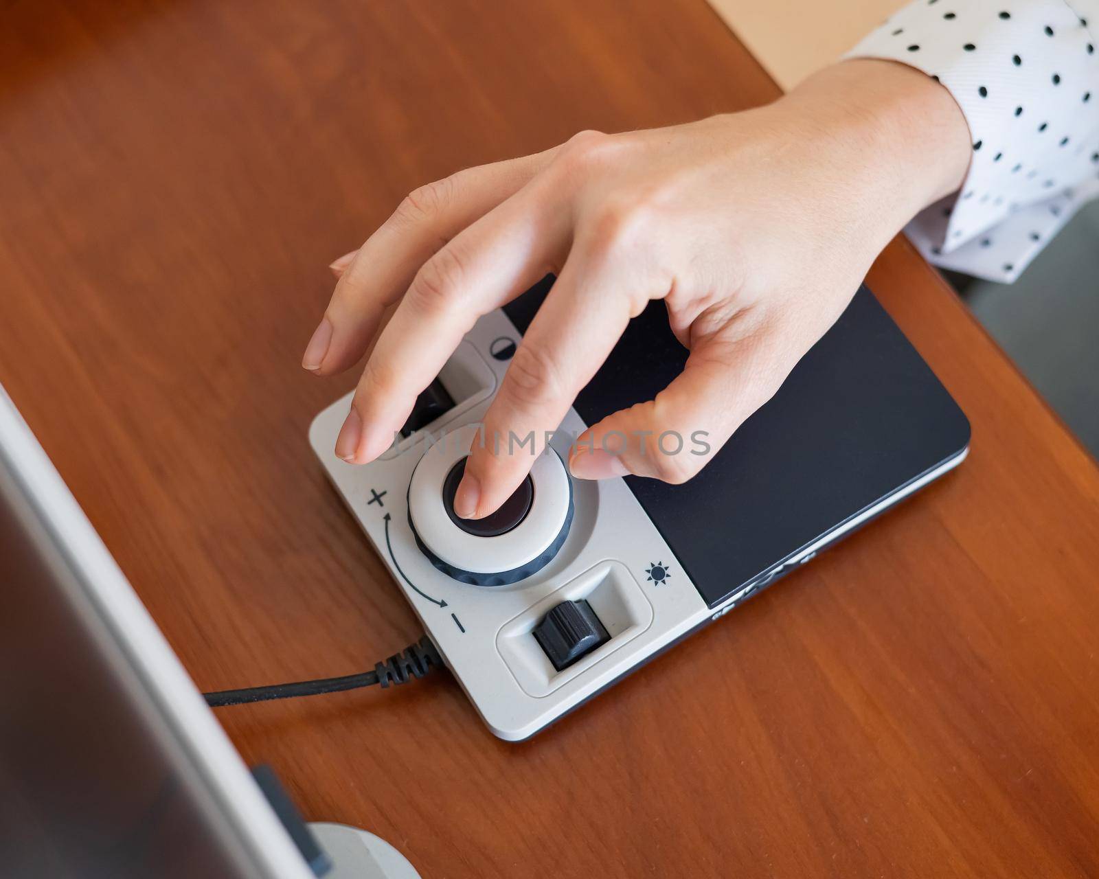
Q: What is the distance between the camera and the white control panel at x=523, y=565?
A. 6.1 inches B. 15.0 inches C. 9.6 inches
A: B
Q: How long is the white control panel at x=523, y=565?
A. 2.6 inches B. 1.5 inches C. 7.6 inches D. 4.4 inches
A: D
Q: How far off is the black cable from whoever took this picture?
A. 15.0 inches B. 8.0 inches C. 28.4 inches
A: A
